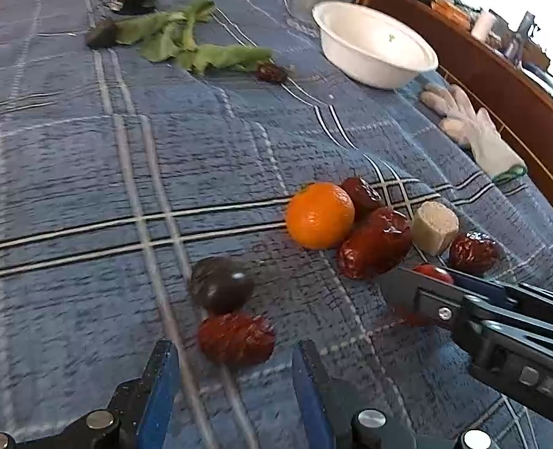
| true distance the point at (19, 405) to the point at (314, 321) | 12.8 centimeters |
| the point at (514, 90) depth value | 57.3 centimeters |
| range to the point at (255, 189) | 20.2 centimeters |
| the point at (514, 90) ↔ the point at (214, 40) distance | 59.6 centimeters |
